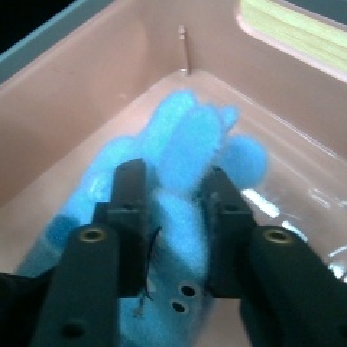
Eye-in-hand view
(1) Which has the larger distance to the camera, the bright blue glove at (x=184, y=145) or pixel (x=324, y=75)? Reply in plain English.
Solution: In this photo, of the bright blue glove at (x=184, y=145) and pixel (x=324, y=75), the more distant one is pixel (x=324, y=75).
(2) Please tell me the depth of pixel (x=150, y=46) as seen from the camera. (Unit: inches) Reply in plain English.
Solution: Pixel (x=150, y=46) appears at a camera distance of 8.7 inches.
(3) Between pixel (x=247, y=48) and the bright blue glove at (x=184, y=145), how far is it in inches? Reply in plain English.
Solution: The vector from the bright blue glove at (x=184, y=145) to pixel (x=247, y=48) has a length of 5.0 inches.
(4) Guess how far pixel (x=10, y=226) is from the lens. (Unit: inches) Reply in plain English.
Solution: The z-distance from the camera to pixel (x=10, y=226) is 8.0 inches.
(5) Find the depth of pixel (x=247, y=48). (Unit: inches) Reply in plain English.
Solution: Measured from the camera, pixel (x=247, y=48) is 7.7 inches away.
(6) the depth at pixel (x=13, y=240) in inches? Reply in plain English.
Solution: In this image, the depth of pixel (x=13, y=240) is roughly 7.8 inches.
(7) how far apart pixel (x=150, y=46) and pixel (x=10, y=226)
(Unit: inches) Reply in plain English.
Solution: The estimated distance from pixel (x=10, y=226) to pixel (x=150, y=46) is 6.3 inches.
